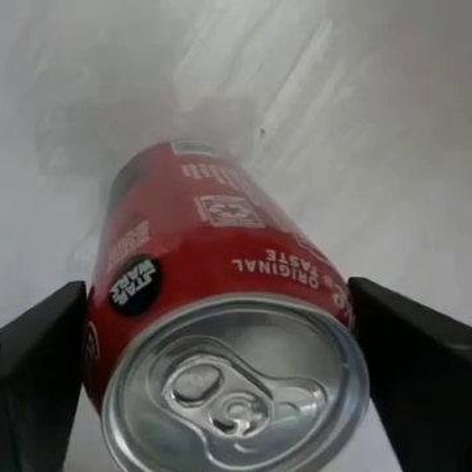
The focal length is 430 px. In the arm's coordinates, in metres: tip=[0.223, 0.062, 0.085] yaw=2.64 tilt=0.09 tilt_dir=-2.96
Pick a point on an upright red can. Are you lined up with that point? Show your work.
Upright red can: pixel (207, 264)
Spot straight below the gripper: (222, 309)
Offset right in the image ≈ -0.007 m
Offset up in the image ≈ 0.021 m
Image right, in the arm's axes = (cos(yaw), sin(yaw)) = (cos(2.64), sin(2.64)) = (-0.877, 0.481)
Image up, in the arm's axes = (-sin(yaw), cos(yaw)) = (-0.481, -0.877)
Move = offset right × image right + offset up × image up = -0.007 × (-0.877, 0.481) + 0.021 × (-0.481, -0.877) = (-0.004, -0.022) m
Goal = tip + move = (0.223, 0.062) + (-0.004, -0.022) = (0.219, 0.040) m
Distance to move = √((-0.004)² + (-0.022)²) = 0.022 m
Lined up (within 0.02 m)? 0.022 ≥ 0.02, so no
